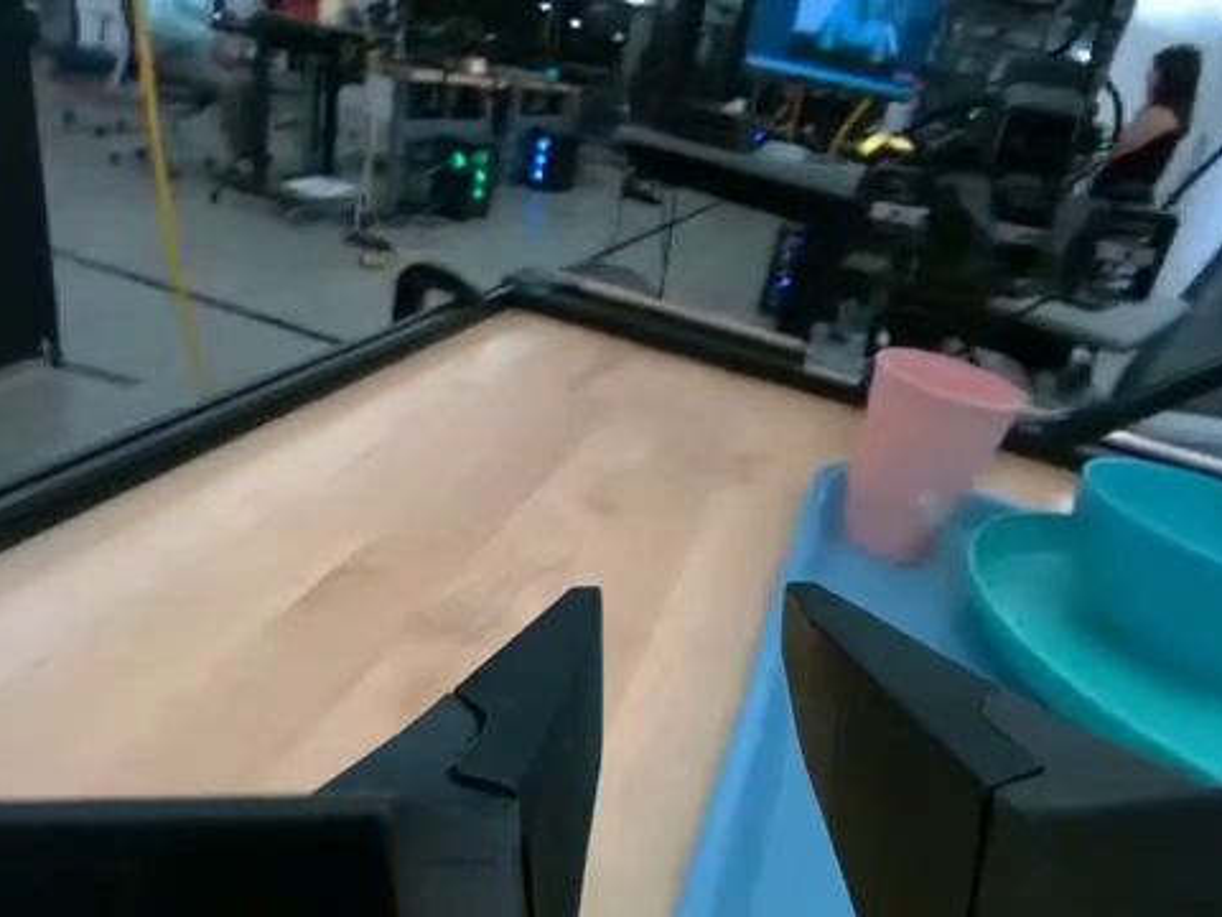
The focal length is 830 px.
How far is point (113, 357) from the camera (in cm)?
243.4
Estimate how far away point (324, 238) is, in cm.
411.0
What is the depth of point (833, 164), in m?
1.286
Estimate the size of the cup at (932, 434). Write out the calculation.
True size: about 12.1 cm
Edge pixels: (892, 558), (957, 362)
Size in the image = sqrt((957 - 892)^2 + (558 - 362)^2) = 206 px
